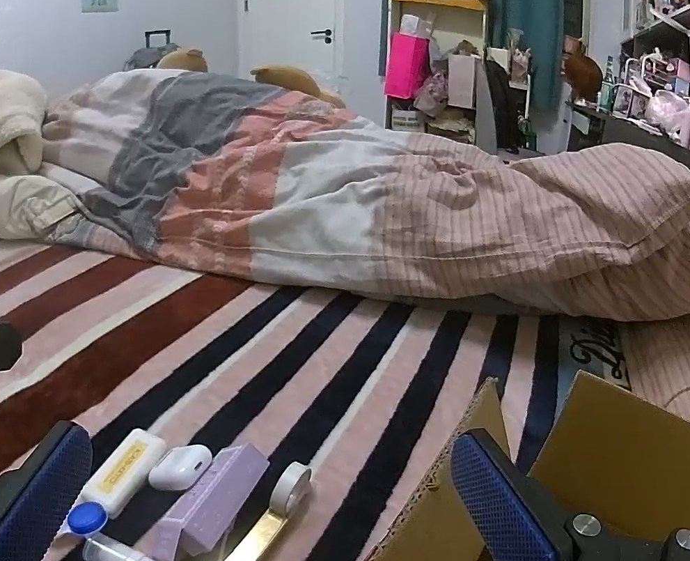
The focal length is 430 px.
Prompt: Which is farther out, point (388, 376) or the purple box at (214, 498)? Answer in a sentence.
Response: It's point (388, 376).

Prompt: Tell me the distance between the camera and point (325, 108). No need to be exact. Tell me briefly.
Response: Around 77 centimetres.

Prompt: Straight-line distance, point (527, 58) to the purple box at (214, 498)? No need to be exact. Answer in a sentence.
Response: It's about 269 centimetres.

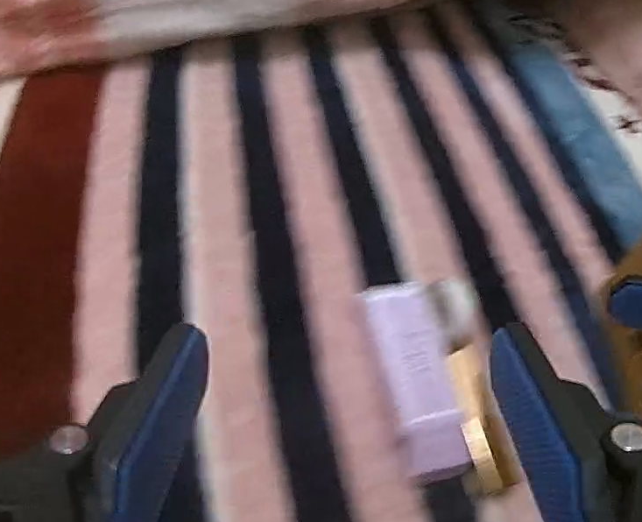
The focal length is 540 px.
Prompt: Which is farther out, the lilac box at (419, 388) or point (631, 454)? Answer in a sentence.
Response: It's the lilac box at (419, 388).

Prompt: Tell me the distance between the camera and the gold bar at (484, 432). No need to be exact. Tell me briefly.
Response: Around 27 centimetres.

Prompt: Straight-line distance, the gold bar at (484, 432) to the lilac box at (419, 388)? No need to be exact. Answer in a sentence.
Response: It's about 5 centimetres.

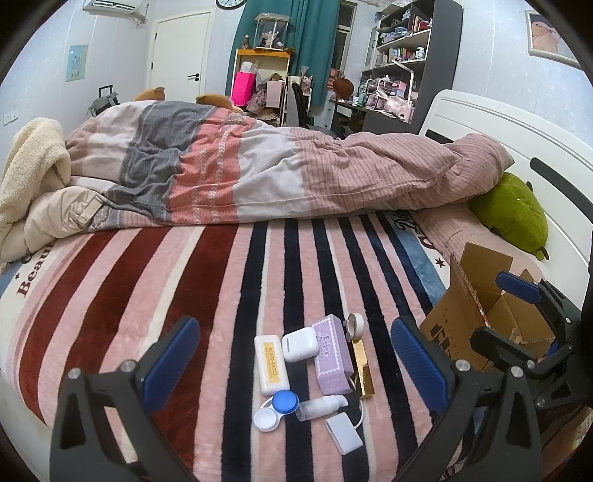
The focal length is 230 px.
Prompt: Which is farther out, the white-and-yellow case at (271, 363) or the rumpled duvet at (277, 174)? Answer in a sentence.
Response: It's the rumpled duvet.

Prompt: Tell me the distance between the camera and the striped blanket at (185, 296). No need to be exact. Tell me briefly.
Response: Around 32 centimetres.

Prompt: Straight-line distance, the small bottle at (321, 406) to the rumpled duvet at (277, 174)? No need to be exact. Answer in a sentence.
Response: It's about 45 centimetres.

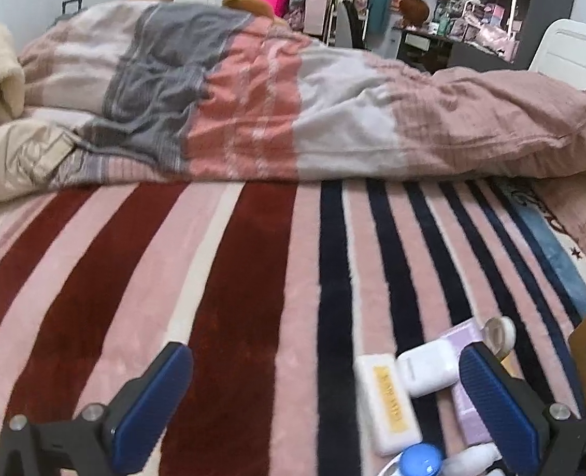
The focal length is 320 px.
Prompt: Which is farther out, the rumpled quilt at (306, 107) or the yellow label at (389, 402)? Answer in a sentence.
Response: It's the rumpled quilt.

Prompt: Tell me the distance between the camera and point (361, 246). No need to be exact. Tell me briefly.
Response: Around 36 centimetres.

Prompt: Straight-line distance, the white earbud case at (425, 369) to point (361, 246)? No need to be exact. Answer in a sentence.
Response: It's about 17 centimetres.

